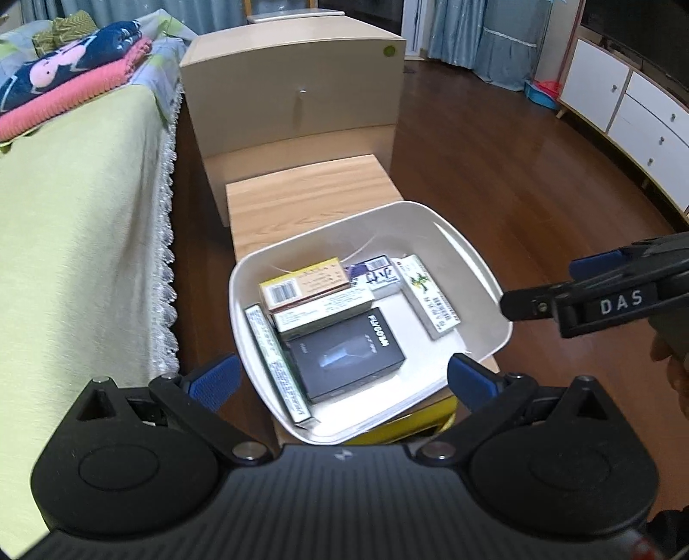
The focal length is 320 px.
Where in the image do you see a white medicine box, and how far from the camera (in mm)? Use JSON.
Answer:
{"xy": [426, 297], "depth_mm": 451}

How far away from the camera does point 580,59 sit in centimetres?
123.5

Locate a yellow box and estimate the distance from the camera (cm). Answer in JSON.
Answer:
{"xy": [302, 284], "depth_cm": 38.2}

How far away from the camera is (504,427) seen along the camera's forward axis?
0.072 m

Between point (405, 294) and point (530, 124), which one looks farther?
point (530, 124)

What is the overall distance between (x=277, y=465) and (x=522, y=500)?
48mm

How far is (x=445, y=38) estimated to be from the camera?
184.5 centimetres

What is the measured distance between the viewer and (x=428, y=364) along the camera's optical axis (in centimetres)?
41.8

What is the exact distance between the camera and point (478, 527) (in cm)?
3.8

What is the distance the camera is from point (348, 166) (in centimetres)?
67.3

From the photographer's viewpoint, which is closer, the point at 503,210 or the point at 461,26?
the point at 503,210

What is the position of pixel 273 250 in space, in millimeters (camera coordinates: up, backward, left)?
(47, -389, 97)

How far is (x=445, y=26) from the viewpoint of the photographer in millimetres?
1761

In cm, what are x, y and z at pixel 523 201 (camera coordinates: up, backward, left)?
(31.6, -101.6, -62.5)

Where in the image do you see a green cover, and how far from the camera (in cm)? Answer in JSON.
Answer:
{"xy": [78, 241], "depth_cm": 27.2}

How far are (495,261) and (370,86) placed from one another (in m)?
0.567

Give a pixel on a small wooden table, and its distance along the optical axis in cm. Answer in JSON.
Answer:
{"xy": [302, 185], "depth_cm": 63.0}

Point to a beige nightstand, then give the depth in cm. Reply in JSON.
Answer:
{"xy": [297, 99], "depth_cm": 52.8}

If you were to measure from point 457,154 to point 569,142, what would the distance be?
959 mm

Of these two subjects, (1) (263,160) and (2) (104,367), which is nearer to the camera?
(2) (104,367)

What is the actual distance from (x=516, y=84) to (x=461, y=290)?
7.826 ft

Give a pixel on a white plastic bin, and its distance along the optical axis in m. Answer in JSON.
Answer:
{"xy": [482, 276], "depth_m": 0.384}

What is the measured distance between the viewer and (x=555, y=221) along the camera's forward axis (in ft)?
3.184
